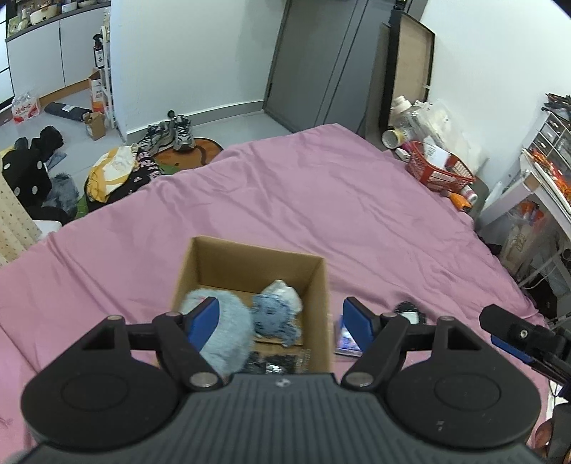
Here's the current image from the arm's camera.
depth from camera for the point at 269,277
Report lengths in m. It's 0.321 m away.
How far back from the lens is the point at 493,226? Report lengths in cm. About 84.7 cm from the camera.
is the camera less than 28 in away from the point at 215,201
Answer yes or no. yes
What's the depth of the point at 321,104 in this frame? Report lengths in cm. Estimated at 129.8 cm.
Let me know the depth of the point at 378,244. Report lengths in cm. It's about 44.4 cm away.
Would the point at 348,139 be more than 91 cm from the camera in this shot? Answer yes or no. no
